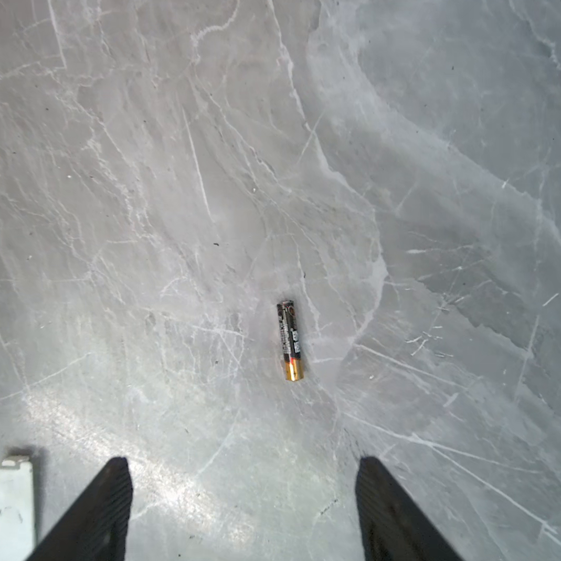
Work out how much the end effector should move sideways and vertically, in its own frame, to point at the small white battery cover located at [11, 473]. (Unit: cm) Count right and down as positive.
(-13.5, 10.0)
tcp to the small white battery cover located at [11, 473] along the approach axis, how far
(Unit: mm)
73
